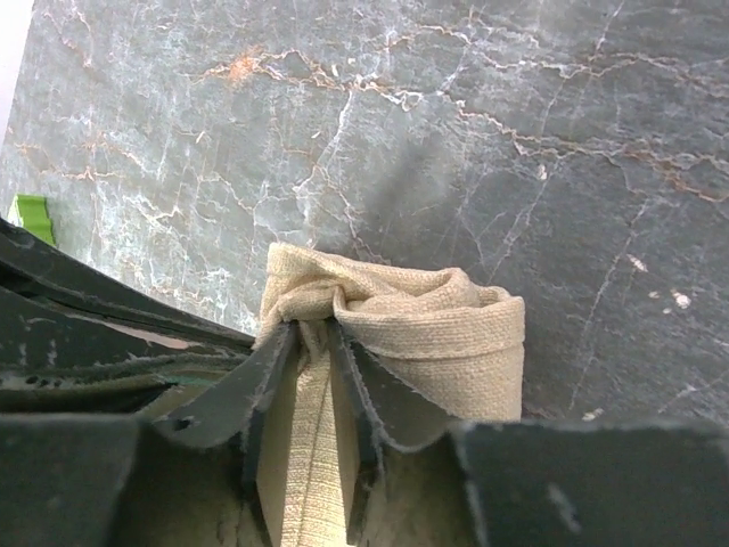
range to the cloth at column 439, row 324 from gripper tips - 4.9 centimeters
